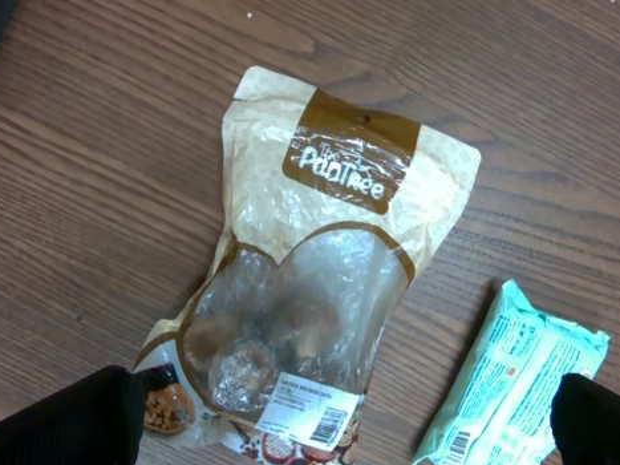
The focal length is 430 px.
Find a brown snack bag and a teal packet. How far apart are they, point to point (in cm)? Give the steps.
Brown snack bag: pixel (349, 180), depth ≈ 25.3 cm
Teal packet: pixel (489, 440), depth ≈ 26.3 cm
Gap in the image plane ≈ 17.9 cm
Depth gap = 26.3 − 25.3 = 1.0 cm
Total distance = √(gap in the image plane² + depth gap²) = √(17.9² + 1.0²) = 17.9 cm
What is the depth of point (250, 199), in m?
0.236
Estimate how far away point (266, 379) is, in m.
0.228
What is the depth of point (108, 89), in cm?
26.0
